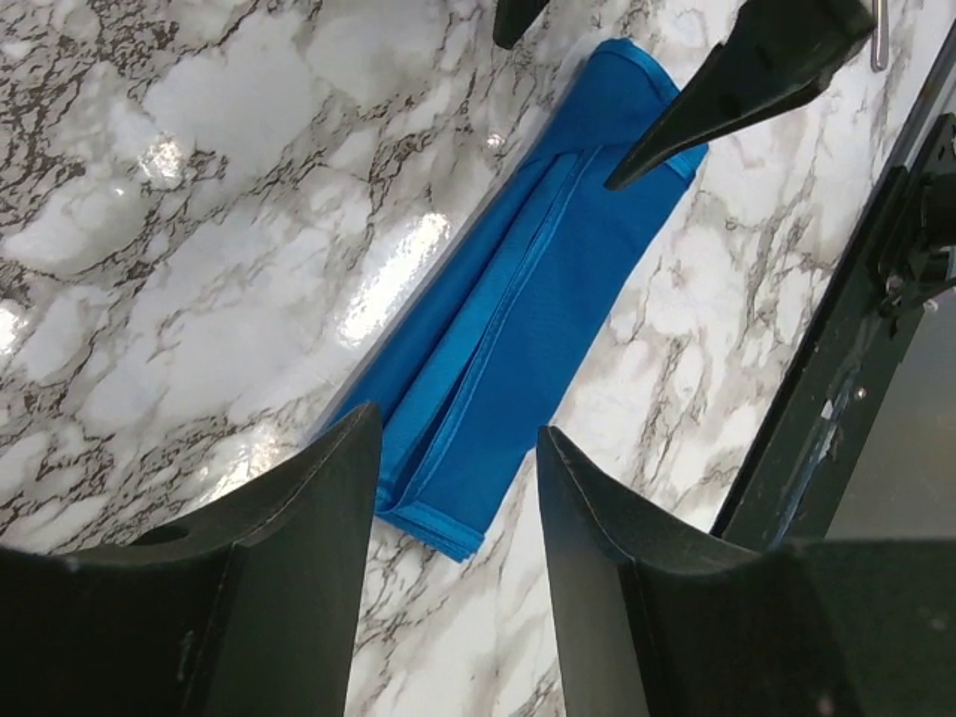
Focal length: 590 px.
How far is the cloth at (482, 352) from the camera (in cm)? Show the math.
True span ≈ 24.1 cm
Endpoints: (386, 518), (652, 60)
Span in pixels = sqrt((652 - 386)^2 + (518 - 60)^2) = 530 px
Depth = focal length * true span / span in pixels = 590 * 24.1 / 530 = 26.8 cm
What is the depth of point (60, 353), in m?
0.177
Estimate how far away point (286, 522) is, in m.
0.083
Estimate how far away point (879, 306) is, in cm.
49.2
